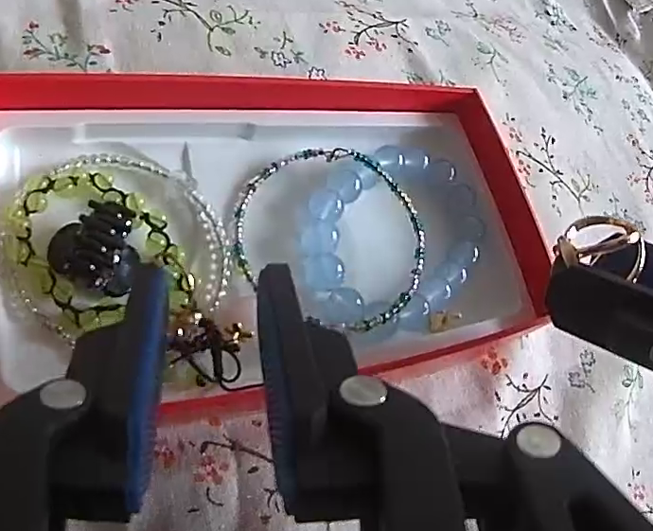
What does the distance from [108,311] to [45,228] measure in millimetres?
27

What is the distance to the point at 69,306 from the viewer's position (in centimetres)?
13.5

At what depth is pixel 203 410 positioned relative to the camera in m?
0.131

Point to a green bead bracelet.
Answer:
(24, 224)

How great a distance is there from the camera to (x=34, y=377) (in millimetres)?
128

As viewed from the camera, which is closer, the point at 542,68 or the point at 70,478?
the point at 70,478

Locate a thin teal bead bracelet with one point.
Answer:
[256, 195]

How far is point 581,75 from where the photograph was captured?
1.157 ft

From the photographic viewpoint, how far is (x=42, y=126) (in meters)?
0.145

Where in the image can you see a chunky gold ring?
(601, 241)

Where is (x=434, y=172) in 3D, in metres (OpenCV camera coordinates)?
(0.039, -0.031, 0.202)

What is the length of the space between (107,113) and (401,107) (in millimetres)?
103

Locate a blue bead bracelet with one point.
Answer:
(318, 224)

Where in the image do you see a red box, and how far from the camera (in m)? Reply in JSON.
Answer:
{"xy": [199, 85], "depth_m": 0.160}

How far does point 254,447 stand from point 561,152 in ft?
0.779

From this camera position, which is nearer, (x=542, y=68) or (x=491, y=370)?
(x=491, y=370)

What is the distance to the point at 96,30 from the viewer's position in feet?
0.687

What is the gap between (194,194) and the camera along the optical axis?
0.166 m

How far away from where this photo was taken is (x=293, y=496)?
75 millimetres

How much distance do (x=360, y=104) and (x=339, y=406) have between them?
0.440 feet

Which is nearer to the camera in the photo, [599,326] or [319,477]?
[319,477]

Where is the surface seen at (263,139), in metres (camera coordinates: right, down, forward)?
(-0.020, -0.040, 0.182)
